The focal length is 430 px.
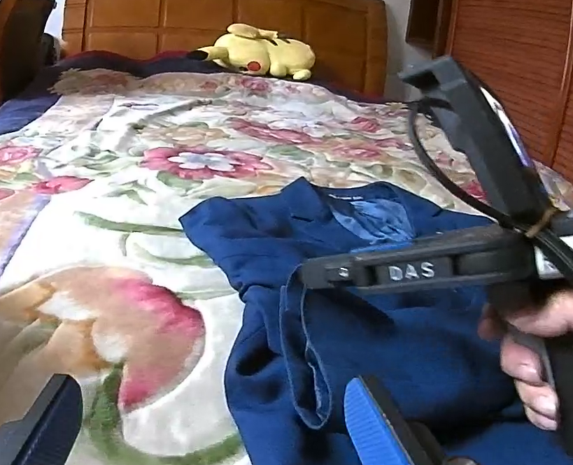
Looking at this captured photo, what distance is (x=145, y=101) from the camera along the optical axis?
1.038m

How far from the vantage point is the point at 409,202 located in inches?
20.80

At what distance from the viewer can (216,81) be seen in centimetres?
136.3

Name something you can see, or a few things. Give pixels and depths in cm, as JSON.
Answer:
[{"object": "floral bedspread", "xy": [98, 250], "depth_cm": 34.5}, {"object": "yellow plush toy", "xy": [259, 51], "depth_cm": 146.5}, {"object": "dark blue suit jacket", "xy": [364, 363], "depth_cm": 23.0}]

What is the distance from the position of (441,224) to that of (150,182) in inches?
14.08

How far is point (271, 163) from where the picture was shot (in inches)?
26.20

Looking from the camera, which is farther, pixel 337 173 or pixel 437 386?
pixel 337 173

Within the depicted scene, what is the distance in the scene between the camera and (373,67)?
1814 millimetres

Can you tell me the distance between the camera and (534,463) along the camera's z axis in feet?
0.637

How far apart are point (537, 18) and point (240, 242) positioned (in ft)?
4.292

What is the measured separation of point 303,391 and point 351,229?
0.276 meters

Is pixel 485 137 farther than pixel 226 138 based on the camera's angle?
No

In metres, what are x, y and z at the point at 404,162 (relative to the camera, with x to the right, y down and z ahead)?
(0.236, -0.140, 0.834)

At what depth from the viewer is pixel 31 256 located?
31.6 centimetres

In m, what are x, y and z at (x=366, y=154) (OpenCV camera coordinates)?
(0.166, -0.159, 0.862)

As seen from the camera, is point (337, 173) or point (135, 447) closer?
point (135, 447)

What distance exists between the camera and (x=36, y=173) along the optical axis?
496mm

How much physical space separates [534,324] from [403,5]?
6.734ft
